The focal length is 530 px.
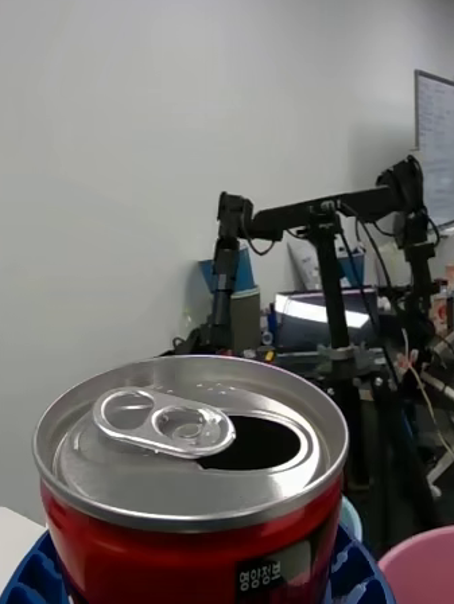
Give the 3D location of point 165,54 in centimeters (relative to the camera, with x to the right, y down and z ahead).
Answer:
(-22.0, -86.8, 192.3)

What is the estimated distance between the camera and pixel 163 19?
1924 mm

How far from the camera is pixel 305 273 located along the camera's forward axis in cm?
262.9

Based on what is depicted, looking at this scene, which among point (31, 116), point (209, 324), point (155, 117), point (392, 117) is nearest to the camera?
point (209, 324)

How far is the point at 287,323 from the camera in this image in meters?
1.998

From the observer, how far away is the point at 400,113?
12.162ft

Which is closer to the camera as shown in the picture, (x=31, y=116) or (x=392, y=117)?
(x=31, y=116)

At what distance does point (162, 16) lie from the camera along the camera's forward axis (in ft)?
6.291

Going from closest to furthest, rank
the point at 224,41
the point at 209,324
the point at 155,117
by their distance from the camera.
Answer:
the point at 209,324
the point at 155,117
the point at 224,41

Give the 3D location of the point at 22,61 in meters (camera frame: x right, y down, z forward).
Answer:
(-0.566, -0.665, 1.479)

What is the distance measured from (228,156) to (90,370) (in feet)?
3.528

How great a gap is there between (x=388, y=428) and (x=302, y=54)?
227.9 centimetres

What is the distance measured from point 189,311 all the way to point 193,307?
0.097 feet

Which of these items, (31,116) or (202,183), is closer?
(31,116)

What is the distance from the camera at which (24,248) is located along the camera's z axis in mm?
1473

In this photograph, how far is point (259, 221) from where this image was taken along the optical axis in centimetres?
87.1

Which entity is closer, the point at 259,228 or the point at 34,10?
the point at 259,228

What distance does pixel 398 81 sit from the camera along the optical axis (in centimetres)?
364.9

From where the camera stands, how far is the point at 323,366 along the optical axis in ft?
2.988

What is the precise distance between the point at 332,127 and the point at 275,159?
2.002 ft

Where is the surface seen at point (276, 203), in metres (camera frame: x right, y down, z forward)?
(0.226, -0.448, 2.508)

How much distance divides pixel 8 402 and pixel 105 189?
73.6 centimetres

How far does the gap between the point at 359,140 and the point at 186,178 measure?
1.570 m
